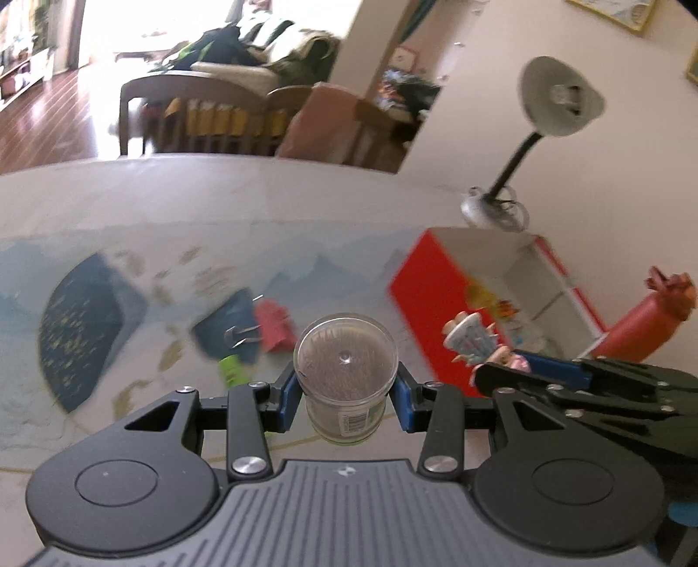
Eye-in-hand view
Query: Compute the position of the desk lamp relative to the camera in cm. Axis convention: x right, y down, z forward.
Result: (34.7, -31.7, 39.0)
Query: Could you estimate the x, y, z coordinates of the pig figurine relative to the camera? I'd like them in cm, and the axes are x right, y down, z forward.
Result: (7.6, 2.7, 18.2)
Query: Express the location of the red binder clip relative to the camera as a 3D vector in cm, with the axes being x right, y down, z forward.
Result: (-6.9, 3.2, 30.6)
